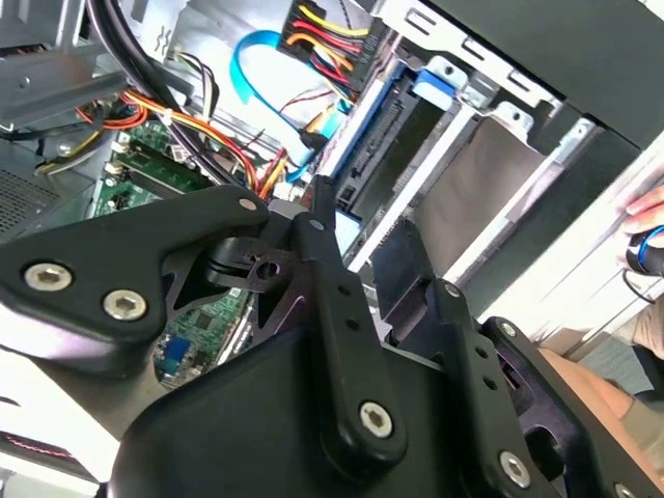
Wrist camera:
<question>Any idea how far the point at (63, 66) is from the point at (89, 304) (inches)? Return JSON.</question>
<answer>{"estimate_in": 8.7}</answer>
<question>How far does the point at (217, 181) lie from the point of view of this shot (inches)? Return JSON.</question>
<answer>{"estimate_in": 11.0}</answer>
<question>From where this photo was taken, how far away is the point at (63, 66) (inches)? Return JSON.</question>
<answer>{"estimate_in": 8.7}</answer>
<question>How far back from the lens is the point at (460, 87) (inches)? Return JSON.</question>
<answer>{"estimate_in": 6.6}</answer>
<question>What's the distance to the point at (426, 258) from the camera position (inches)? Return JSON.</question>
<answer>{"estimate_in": 5.5}</answer>
